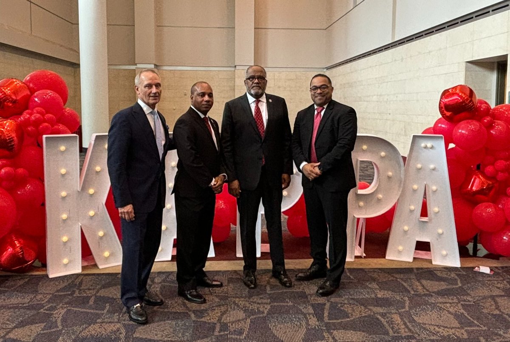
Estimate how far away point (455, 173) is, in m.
3.88
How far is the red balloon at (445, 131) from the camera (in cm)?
387.9
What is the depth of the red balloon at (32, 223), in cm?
356.4
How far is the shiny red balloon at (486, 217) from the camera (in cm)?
366.4
